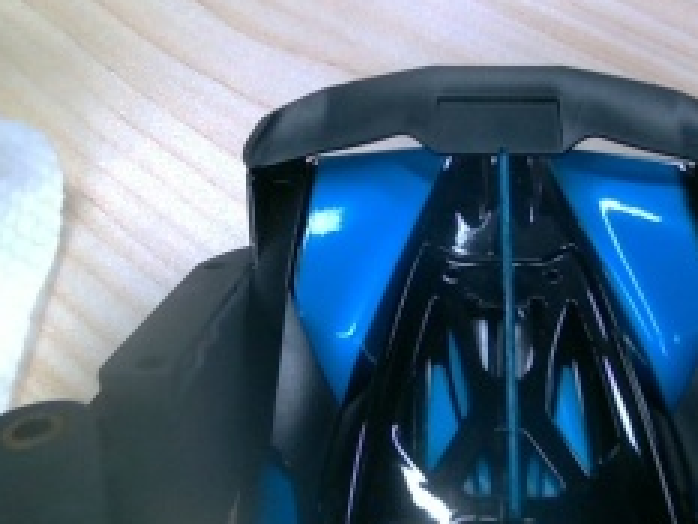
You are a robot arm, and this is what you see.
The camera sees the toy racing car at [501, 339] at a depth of 2.7 inches.
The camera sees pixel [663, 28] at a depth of 5.1 inches.
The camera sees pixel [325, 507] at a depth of 2.6 inches.
